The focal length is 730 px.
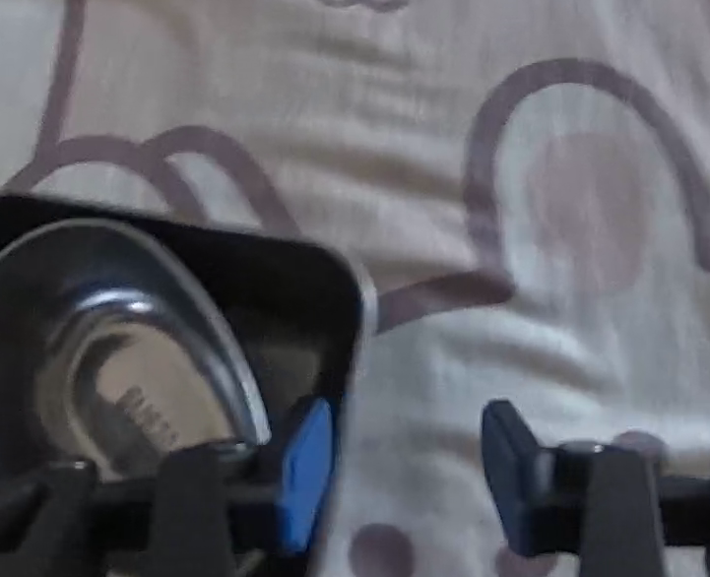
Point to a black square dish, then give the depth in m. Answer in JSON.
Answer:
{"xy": [338, 298], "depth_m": 0.182}

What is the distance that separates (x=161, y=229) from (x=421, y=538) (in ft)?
0.389

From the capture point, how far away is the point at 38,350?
189mm

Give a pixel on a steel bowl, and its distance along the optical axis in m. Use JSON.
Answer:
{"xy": [111, 357], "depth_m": 0.196}

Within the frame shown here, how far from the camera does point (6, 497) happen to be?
8.1 cm

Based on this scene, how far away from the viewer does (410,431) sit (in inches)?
8.85

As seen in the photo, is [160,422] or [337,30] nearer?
[160,422]

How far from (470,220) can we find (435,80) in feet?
0.195

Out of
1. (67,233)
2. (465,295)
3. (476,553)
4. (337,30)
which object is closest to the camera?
(67,233)

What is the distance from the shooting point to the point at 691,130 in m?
0.249

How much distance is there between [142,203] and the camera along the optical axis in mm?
263

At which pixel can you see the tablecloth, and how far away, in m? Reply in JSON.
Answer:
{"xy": [505, 23], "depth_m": 0.273}

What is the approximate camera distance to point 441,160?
0.838 feet

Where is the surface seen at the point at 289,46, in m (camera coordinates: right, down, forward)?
(-0.027, -0.096, 0.280)

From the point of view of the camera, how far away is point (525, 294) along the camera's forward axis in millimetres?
236

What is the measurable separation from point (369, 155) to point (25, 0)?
195 millimetres

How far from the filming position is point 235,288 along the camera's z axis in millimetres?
191

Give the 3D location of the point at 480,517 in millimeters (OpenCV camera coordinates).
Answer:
(37, 70, 214)

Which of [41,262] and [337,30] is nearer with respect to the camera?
[41,262]

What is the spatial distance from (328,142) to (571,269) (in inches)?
3.85
